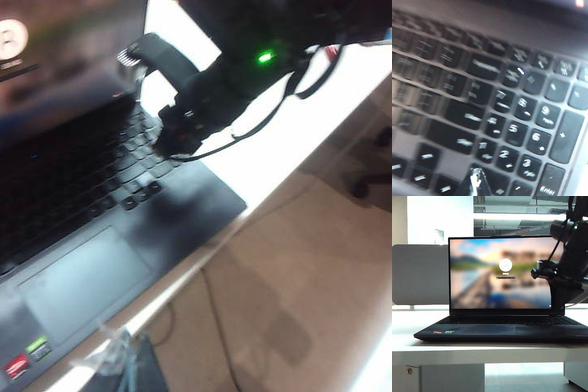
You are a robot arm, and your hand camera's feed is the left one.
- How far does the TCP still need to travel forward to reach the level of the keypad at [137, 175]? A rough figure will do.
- 0.37 meters
